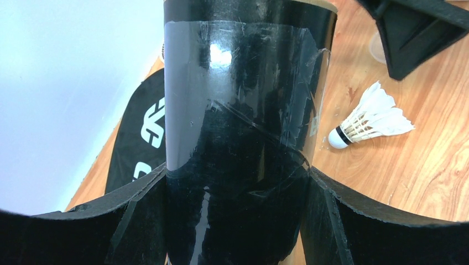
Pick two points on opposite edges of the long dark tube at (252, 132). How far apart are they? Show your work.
Real size ~ 6.1 cm
Edges: (166, 132), (316, 132)
Size in pixels = 316 - 166 = 150 px
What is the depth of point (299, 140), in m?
0.091
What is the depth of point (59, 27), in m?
0.484
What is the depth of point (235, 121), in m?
0.082
